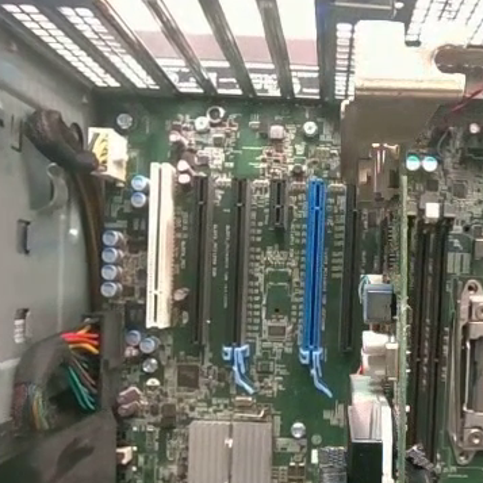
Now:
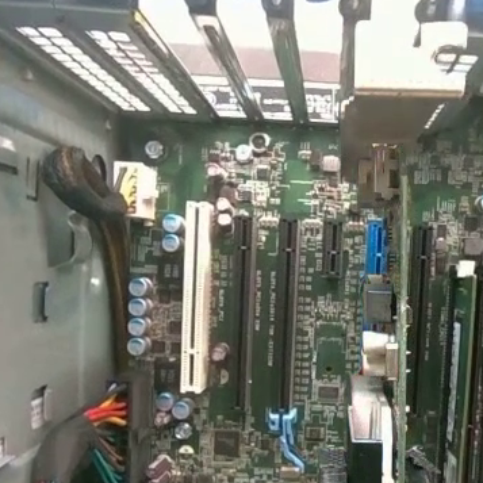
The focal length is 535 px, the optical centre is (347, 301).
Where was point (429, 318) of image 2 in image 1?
[363, 265]
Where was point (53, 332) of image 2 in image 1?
[34, 264]
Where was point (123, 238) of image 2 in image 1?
[98, 195]
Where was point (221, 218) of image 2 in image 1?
[181, 178]
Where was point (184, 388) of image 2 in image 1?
[149, 324]
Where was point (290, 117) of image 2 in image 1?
[240, 92]
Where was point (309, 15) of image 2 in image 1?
out of view
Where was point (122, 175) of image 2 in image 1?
[95, 138]
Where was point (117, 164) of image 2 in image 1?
[91, 130]
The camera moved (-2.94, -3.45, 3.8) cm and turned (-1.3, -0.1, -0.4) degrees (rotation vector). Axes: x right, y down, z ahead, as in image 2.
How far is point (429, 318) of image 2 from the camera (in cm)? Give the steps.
In image 1: (363, 265)
Lens distortion: small
Without the rotation = (363, 265) rotated by (1.3, 0.1, 0.4) degrees = (364, 253)
Shift in x = 364 - 429 = -65 px
Pixels from centre = 364 - 347 = 17 px
Depth = (focal length * move right - pixels from centre * move ahead) / shift = (535 * (-2.94) - 17 * 3.8) / (-65) = (-1572.9 - 64.6) / (-65) = -1637.5 / (-65) = 25.2 cm
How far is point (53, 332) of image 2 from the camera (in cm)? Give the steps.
In image 1: (34, 264)
Lens distortion: small
Without the rotation = (34, 264) rotated by (1.3, 0.1, 0.4) degrees = (35, 250)
Shift in y = 250 - 332 = -82 px
Pixels from centre = 250 - 301 = -51 px
Depth = (focal length * move down - pixels from centre * move ahead) / shift = (535 * (-3.45) - (-51) * 3.8) / (-82) = (-1845.75 - (-193.8)) / (-82) = -1651.95 / (-82) = 20.1 cm
